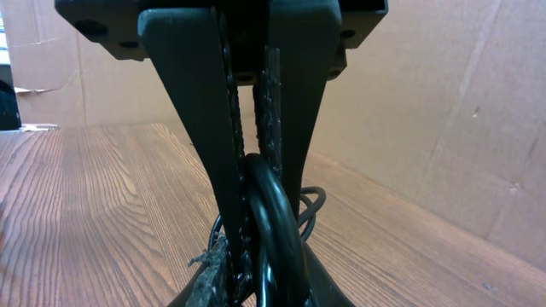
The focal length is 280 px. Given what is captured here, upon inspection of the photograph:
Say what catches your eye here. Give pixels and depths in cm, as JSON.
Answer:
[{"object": "cardboard wall", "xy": [443, 101], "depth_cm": 56.9}]

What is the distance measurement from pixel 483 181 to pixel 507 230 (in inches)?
3.72

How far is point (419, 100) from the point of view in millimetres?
610

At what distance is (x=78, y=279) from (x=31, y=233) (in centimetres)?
13.2

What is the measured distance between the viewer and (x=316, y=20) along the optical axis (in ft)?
0.223

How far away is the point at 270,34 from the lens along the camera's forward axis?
69 millimetres

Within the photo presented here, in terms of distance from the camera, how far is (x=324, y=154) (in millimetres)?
854

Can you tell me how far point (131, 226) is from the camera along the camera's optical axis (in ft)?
1.444

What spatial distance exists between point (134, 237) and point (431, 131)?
0.606 metres

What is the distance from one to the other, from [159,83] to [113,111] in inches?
6.64

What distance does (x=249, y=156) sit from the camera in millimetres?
82

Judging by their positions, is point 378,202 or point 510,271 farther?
point 378,202

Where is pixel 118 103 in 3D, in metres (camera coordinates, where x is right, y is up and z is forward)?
(-0.475, 0.151, 0.858)

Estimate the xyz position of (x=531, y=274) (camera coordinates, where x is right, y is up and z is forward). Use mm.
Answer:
(428, -201, 454)

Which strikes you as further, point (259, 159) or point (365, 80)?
point (365, 80)

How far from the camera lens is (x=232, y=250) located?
83 mm

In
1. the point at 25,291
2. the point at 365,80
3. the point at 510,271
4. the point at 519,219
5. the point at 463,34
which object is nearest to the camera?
the point at 25,291

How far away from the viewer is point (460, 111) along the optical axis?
0.546m
